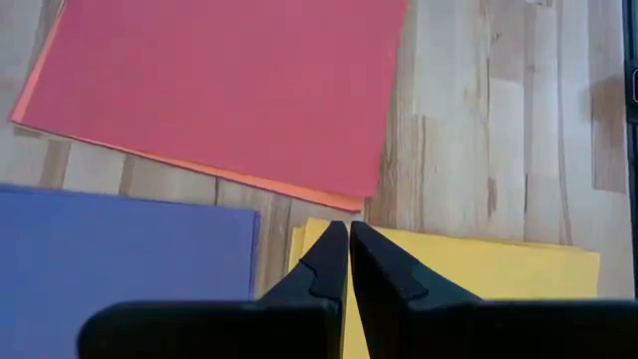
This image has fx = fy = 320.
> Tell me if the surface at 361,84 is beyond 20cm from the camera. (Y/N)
Y
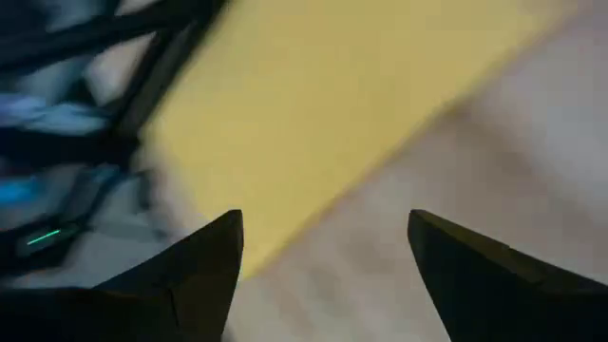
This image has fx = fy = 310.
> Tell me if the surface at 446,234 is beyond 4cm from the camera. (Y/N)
Y
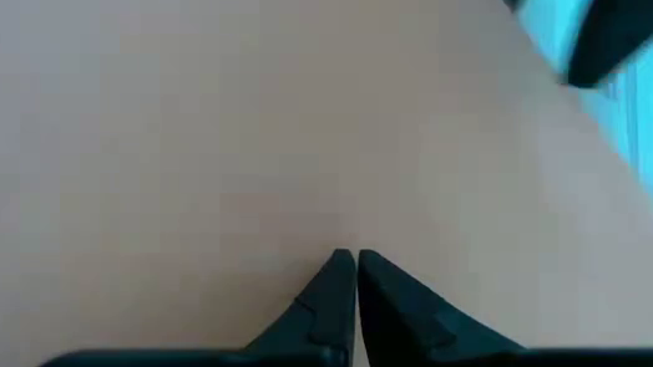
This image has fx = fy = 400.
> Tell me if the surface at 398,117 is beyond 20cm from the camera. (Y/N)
N
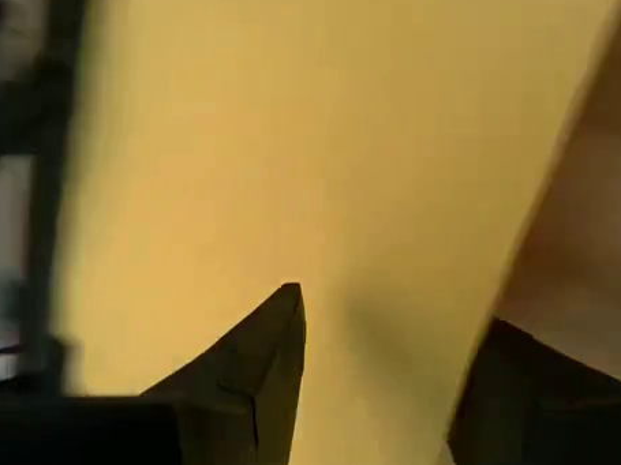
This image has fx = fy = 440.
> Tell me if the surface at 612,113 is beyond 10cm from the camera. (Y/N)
N
